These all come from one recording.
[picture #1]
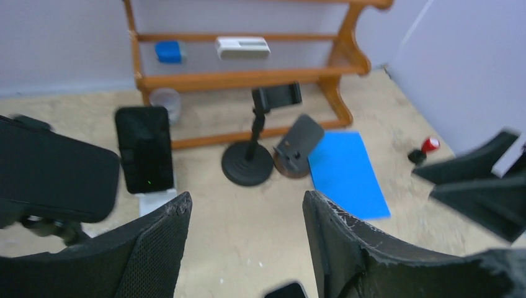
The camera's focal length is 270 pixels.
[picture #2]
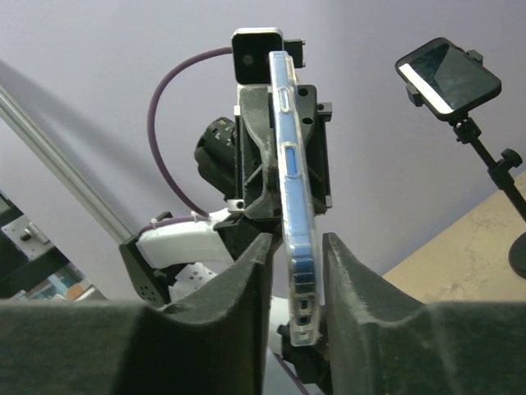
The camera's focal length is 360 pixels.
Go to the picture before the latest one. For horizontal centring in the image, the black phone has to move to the right.
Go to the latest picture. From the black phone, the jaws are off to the left as seen in the photo.
